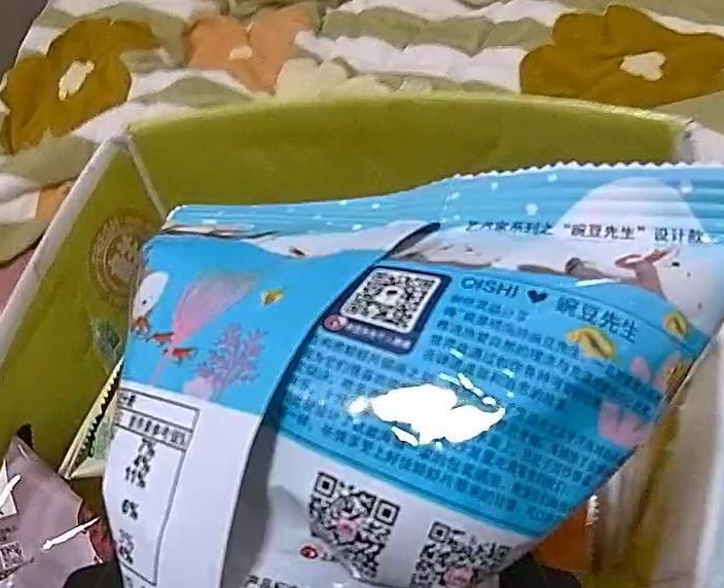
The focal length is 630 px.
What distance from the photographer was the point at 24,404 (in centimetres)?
23.3

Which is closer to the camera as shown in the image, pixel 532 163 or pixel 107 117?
pixel 532 163

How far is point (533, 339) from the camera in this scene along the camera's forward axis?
6.9cm

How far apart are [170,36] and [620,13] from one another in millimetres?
635

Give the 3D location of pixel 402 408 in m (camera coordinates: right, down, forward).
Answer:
(0.005, 0.013, 0.070)

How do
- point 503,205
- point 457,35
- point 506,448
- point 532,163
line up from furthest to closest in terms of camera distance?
point 457,35 → point 532,163 → point 503,205 → point 506,448

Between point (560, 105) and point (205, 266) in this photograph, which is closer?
point (205, 266)

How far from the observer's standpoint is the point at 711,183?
74 mm

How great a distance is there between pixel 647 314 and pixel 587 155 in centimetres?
16.3

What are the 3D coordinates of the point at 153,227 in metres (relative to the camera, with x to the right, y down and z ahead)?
(-0.101, -0.033, 0.295)

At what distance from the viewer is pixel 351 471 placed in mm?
69

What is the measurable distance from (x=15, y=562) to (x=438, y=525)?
0.657ft

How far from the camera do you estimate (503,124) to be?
220 mm

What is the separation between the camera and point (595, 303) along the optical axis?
69mm

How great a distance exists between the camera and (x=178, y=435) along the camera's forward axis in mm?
77

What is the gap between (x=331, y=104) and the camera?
0.24m

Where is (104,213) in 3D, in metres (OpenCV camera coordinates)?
(-0.115, -0.038, 0.268)

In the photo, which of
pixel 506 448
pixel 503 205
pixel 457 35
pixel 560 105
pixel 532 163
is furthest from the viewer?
pixel 457 35

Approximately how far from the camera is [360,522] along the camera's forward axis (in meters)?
0.07

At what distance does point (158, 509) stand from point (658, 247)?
71 millimetres

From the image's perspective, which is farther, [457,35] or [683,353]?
[457,35]

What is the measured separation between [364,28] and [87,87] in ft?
1.31

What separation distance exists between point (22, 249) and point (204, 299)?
0.71m
